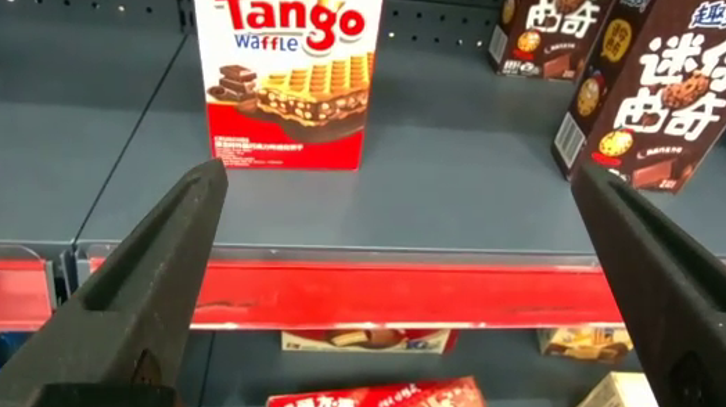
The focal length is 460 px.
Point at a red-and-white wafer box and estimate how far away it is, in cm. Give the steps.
Pixel: (287, 51)
Edge pixels: (200, 55), (374, 55)
Size in pixels = 374 - 200 = 174 px
Actual size: about 9.6 cm
Distance = focal length * actual size / size in pixels = 460 * 9.6 / 174 = 25.4 cm
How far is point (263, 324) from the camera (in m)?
0.260
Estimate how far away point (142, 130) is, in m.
0.326
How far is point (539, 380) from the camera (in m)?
0.678
